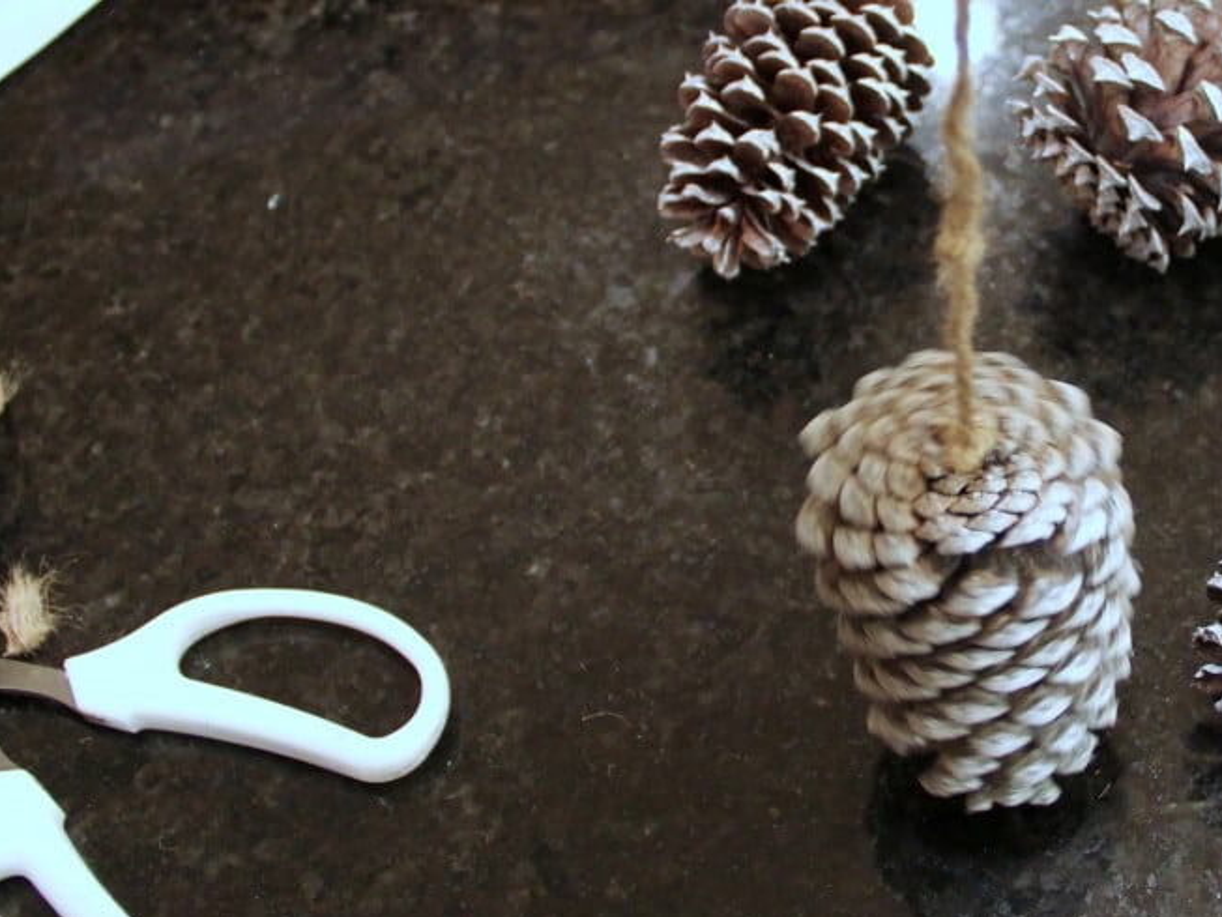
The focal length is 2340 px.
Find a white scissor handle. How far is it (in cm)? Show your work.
Position in the image: (257, 719)
Opposite edges: (66, 665), (448, 704)
Span in the image = √((448 − 66)² + (704 − 665)²) = 384 px
True span ≈ 9.0 cm
Depth = focal length × true span / span in the image = 2340 × 9.0 / 384 = 54.8 cm
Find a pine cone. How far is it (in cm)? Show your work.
Position in the image: (977, 573)
Opposite edges: (923, 354), (1028, 800)
Span in the image = √((1028 − 923)² + (800 − 354)²) = 458 px
True span ≈ 9.1 cm
Depth = focal length × true span / span in the image = 2340 × 9.1 / 458 = 46.5 cm
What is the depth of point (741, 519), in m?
0.577
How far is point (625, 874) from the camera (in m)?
0.541
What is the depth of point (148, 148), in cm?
63.9
